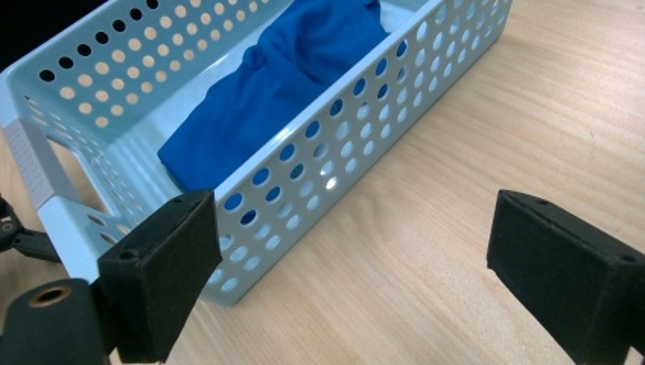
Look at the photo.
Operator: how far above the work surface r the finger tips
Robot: 7.8 cm
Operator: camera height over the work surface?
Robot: 17.7 cm
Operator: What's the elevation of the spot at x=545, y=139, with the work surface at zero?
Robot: 0.0 cm
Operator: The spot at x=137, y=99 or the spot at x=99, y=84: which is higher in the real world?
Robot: the spot at x=99, y=84
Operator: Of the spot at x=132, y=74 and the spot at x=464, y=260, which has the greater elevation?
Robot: the spot at x=132, y=74
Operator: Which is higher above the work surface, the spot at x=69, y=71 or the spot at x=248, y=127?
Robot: the spot at x=69, y=71
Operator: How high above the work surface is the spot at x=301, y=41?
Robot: 4.2 cm
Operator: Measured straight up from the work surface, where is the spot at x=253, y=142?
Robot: 2.4 cm
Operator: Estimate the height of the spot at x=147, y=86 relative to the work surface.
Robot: 2.1 cm
